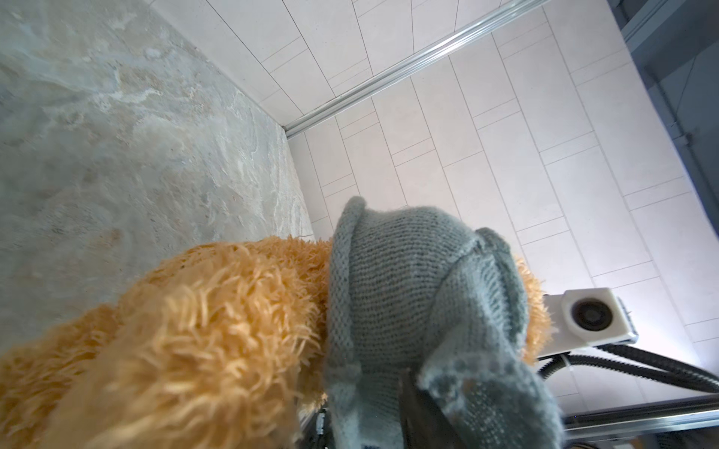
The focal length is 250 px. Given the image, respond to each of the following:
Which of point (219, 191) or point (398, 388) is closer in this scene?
point (398, 388)

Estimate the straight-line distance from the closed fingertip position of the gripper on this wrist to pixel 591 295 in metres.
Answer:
0.207

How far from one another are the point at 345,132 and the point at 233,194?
0.496 meters

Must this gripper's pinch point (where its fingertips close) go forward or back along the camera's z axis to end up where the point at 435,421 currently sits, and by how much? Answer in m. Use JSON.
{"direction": "back", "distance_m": 0.028}

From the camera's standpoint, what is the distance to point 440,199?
760 millimetres

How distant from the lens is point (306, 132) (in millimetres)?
892

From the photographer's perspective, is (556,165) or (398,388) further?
(556,165)

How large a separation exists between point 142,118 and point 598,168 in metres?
0.987

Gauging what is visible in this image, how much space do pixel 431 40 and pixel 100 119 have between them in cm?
81.3

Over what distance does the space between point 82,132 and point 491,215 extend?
834 millimetres

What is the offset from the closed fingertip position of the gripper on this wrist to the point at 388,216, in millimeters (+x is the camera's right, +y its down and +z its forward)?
(17, -59, 3)

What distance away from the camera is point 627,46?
0.645 m

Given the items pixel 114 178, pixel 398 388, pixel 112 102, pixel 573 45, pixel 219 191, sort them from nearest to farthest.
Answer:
pixel 398 388 → pixel 114 178 → pixel 112 102 → pixel 219 191 → pixel 573 45

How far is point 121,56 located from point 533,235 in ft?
3.026

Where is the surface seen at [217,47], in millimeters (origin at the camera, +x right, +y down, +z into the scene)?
(-287, -398, 555)

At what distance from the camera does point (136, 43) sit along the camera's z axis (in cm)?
37.8

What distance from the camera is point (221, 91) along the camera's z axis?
55.3 cm

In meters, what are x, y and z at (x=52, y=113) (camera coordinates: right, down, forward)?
(-0.295, -0.119, 0.252)

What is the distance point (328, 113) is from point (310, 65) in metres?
0.178

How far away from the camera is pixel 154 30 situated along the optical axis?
16.54 inches

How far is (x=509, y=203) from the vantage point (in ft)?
2.318

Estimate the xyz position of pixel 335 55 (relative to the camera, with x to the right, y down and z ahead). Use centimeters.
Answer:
(-3.0, -46.7, 67.9)

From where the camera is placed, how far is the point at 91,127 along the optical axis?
0.281 meters

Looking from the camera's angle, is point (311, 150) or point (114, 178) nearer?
point (114, 178)

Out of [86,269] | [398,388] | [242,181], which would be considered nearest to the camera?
[398,388]

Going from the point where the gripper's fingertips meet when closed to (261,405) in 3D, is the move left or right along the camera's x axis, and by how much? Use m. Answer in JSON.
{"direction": "left", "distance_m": 0.023}

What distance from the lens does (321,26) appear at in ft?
1.951
